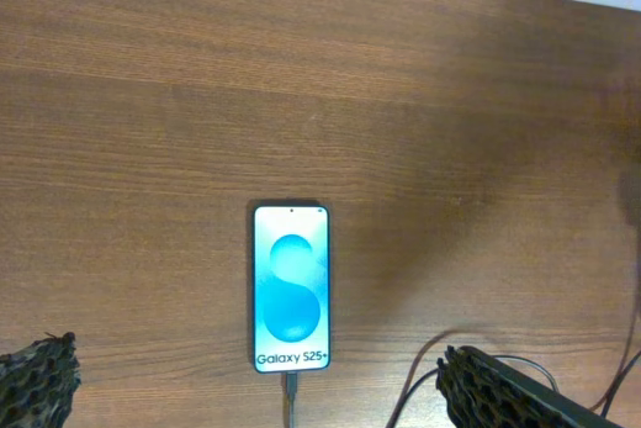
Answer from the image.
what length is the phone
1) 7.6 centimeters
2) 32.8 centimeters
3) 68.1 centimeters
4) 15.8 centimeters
4) 15.8 centimeters
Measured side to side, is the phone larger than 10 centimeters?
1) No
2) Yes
1) No
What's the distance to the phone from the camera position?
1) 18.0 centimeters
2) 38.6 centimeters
2) 38.6 centimeters
